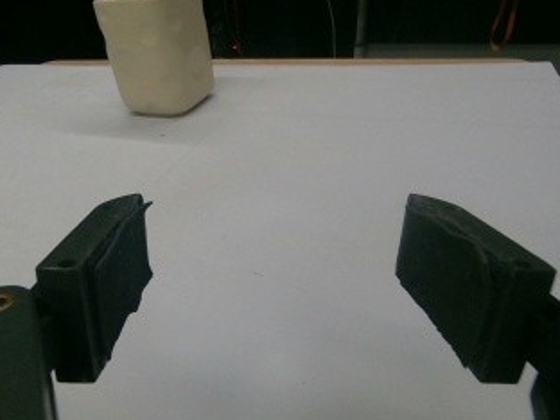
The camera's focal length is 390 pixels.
### If I'm looking through this camera, how far away is the cup at pixel (157,51) in centimeters? Answer in a sentence.
The cup at pixel (157,51) is at a depth of 33.3 centimeters.

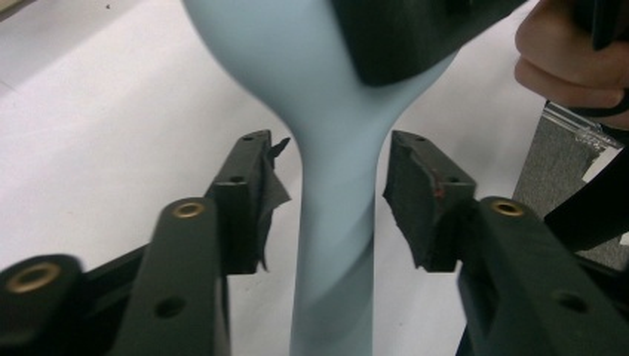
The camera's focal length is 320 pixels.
### If I'm looking through this camera, how far away is the spot at pixel (227,106) in centimeters? Answer in a sentence.
The spot at pixel (227,106) is at a depth of 19.4 centimeters.

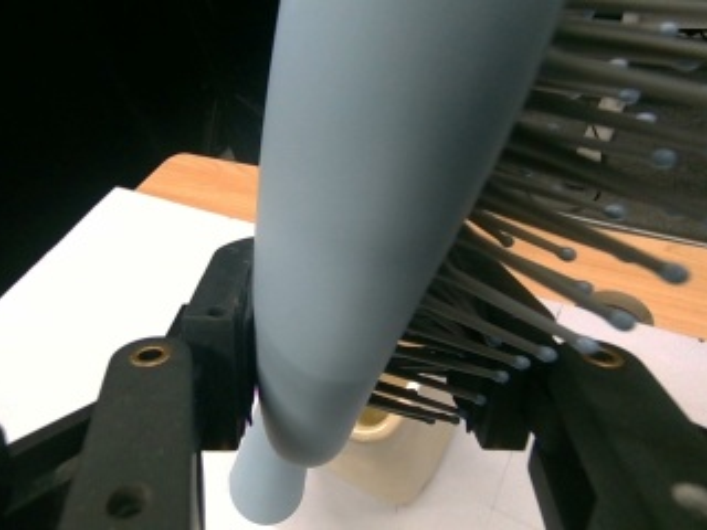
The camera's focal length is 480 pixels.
### If I'm looking through this camera, how far away is the cup at pixel (401,453) in centimeters? Answer in a sentence.
The cup at pixel (401,453) is at a depth of 22.3 centimeters.

